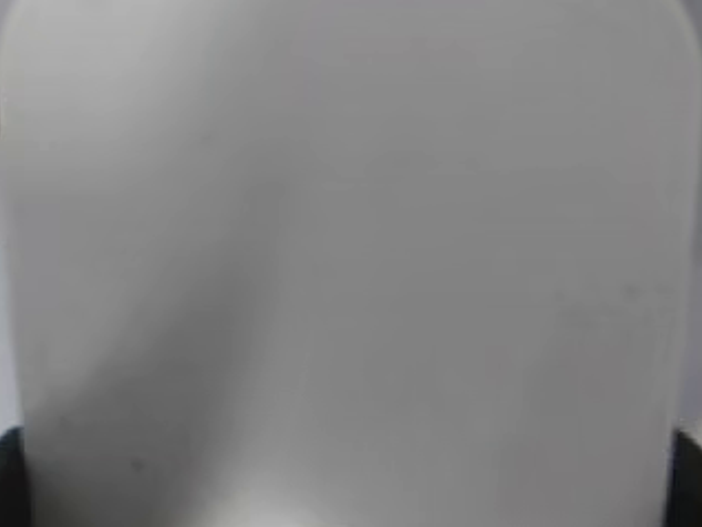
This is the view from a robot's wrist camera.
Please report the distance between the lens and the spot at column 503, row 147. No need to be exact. I'd estimate 0.09 meters.
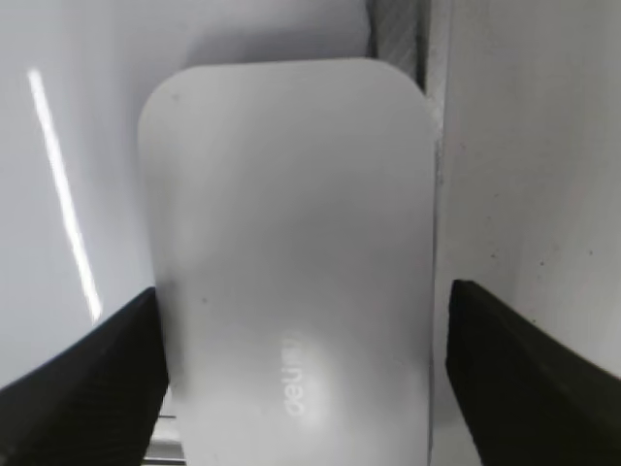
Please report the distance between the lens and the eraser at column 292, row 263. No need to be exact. I'd estimate 0.11 meters.
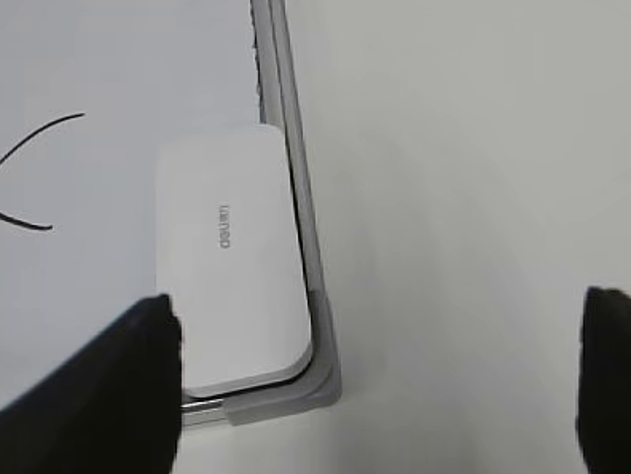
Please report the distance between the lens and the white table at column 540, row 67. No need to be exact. I'd estimate 0.43 meters.
